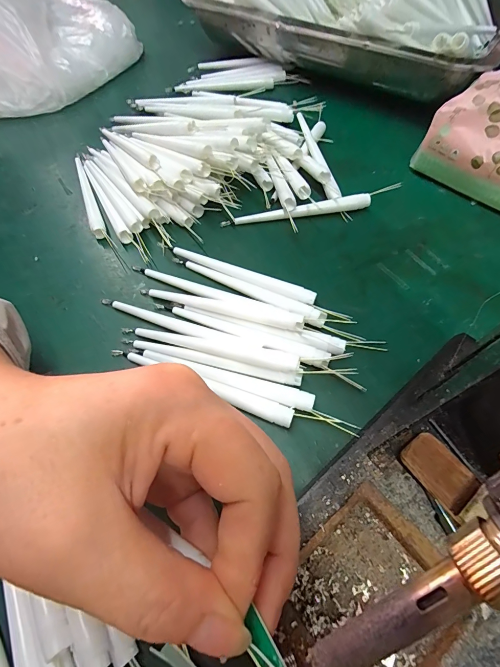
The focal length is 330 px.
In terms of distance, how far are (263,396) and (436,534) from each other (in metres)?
0.108

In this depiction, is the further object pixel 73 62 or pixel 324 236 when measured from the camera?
pixel 73 62

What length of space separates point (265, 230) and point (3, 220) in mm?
232

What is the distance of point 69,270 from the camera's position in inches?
10.17

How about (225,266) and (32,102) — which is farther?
(32,102)

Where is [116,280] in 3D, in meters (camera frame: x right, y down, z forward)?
(-0.103, -0.041, 0.251)

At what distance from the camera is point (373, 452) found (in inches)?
6.78

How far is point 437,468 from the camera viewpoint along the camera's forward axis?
164 millimetres

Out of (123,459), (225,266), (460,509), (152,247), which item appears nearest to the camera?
(123,459)

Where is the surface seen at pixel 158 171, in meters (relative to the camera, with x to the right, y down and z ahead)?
(-0.075, -0.133, 0.267)

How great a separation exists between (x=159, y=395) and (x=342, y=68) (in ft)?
1.328

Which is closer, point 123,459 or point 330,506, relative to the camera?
point 123,459

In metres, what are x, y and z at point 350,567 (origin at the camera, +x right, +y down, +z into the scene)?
(0.049, 0.114, 0.158)

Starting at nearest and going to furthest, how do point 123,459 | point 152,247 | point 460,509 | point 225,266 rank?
1. point 123,459
2. point 460,509
3. point 225,266
4. point 152,247

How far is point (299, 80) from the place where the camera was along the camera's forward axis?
372mm

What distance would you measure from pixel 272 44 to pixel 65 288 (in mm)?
351

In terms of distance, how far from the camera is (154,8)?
1.602 feet

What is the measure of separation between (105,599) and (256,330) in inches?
6.17

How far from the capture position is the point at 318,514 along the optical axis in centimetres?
16.2

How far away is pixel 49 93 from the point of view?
356 millimetres

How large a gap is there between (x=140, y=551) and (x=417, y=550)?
134 millimetres

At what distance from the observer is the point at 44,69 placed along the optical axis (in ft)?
1.159

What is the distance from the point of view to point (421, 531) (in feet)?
0.515
